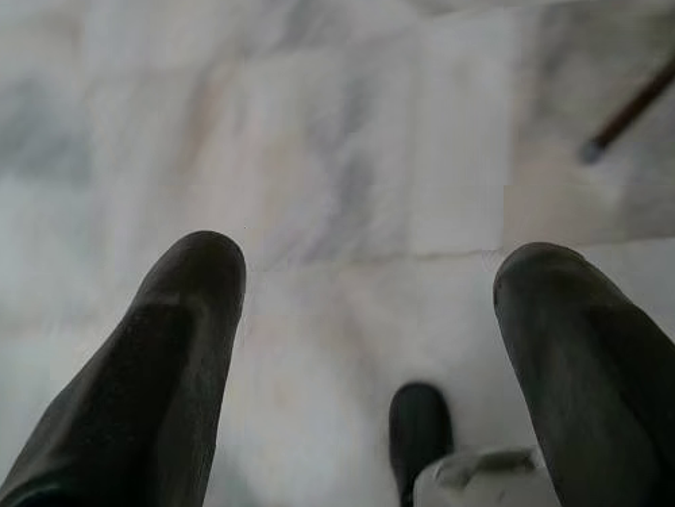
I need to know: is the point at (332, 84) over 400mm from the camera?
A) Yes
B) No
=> A) Yes
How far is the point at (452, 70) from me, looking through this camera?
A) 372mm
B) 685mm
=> B) 685mm
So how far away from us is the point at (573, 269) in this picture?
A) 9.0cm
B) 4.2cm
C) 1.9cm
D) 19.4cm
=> A) 9.0cm
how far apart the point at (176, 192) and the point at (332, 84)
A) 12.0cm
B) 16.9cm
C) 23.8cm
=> C) 23.8cm
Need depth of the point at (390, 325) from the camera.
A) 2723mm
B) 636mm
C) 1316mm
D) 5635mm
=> B) 636mm
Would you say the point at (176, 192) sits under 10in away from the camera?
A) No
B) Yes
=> A) No
